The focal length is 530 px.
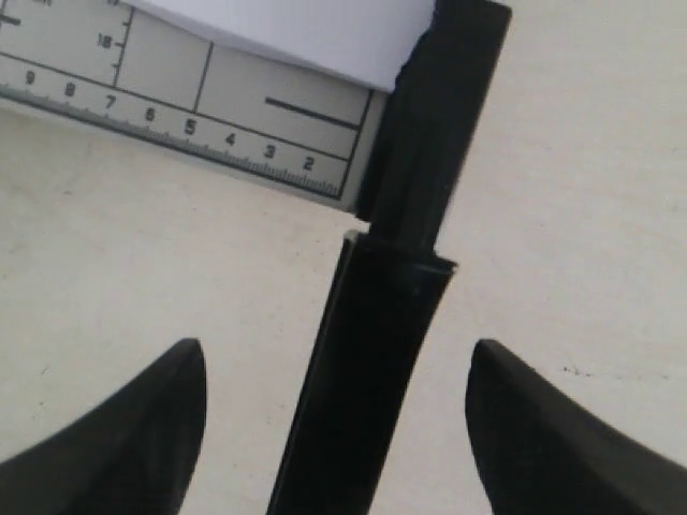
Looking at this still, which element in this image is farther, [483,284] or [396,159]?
[483,284]

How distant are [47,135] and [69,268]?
4.3 cm

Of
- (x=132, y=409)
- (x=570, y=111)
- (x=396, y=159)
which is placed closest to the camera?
(x=132, y=409)

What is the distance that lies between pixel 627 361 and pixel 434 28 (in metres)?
0.13

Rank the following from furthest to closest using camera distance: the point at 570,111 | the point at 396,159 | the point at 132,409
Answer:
the point at 570,111 → the point at 396,159 → the point at 132,409

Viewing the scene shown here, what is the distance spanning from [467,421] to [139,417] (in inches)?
2.81

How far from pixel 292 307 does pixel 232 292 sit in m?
0.02

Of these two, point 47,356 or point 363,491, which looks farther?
point 47,356

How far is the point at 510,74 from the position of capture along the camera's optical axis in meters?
0.16

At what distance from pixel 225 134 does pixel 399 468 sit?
0.411 feet

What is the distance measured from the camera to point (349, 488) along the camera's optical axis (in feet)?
0.33

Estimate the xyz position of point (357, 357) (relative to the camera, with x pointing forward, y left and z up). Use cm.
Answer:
(9.7, -0.4, -2.4)

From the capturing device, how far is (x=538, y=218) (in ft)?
0.55

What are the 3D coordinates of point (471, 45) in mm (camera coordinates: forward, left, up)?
(108, -27, 37)

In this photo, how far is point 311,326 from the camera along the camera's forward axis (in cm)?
17.5

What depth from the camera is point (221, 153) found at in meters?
0.13

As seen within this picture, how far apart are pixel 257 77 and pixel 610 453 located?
104 mm

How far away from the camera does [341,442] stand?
3.93 inches

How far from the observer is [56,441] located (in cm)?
7.6

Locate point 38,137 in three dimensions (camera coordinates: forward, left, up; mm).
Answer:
(170, 95, 29)

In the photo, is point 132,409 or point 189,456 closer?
point 132,409

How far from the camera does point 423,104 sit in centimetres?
10.7

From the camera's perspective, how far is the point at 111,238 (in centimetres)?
17.3
